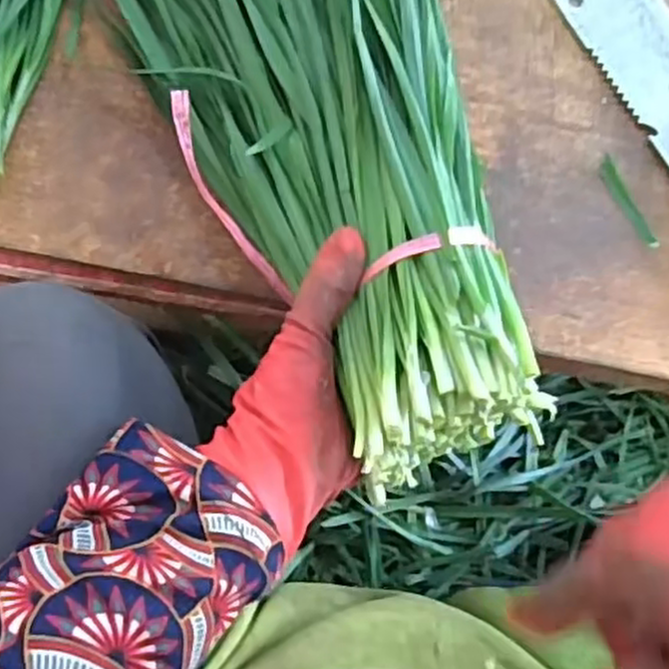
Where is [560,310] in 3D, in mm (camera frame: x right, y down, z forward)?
(137, -13, 499)

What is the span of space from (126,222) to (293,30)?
5.74 inches

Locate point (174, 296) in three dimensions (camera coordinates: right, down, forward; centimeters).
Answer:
(-10.4, -2.3, 47.8)

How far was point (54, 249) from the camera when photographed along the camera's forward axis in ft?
1.470

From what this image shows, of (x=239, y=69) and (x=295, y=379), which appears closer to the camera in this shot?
(x=295, y=379)

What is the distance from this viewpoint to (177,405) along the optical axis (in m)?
0.414

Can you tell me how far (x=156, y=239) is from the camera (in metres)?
0.461

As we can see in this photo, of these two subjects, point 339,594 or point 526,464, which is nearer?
point 339,594

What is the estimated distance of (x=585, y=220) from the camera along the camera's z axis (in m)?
0.507

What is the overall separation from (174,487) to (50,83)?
11.63 inches

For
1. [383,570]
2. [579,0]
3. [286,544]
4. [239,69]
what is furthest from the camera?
[383,570]

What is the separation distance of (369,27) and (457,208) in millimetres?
107

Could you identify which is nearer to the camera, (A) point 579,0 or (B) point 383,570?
(A) point 579,0

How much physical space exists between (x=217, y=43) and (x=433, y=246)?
7.36 inches

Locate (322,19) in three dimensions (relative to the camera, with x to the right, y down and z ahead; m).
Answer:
(-0.010, -0.168, 0.424)

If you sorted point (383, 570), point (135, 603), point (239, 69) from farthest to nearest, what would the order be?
point (383, 570) > point (239, 69) > point (135, 603)

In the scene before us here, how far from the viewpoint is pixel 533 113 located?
0.523 m

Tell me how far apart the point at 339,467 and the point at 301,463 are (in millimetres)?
25

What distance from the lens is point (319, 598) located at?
1.756ft

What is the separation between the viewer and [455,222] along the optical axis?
14.62 inches

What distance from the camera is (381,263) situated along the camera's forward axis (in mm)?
367

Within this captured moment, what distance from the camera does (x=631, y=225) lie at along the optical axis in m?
0.504

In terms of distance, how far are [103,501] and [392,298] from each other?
0.160 metres
